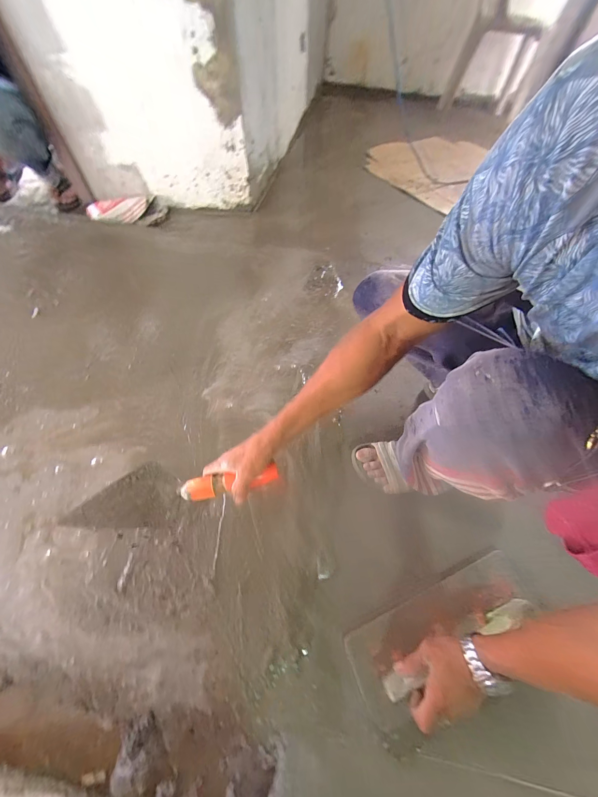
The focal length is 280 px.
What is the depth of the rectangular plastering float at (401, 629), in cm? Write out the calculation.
Endpoints: (358, 688), (525, 590)
Real size: about 31.5 cm
Size in pixels = sqrt((525 - 358)^2 + (688 - 590)^2) = 194 px
Distance from the camera = focal length * real size / size in pixels = 280 * 31.5 / 194 = 45.5 cm
